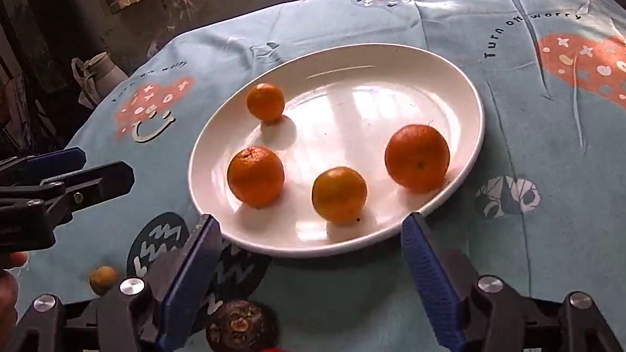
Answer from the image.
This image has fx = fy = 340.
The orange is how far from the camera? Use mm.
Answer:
about 204 mm
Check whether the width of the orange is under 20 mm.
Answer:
no
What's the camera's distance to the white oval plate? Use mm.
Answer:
about 345 mm
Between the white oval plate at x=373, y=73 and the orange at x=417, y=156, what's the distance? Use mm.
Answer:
about 161 mm
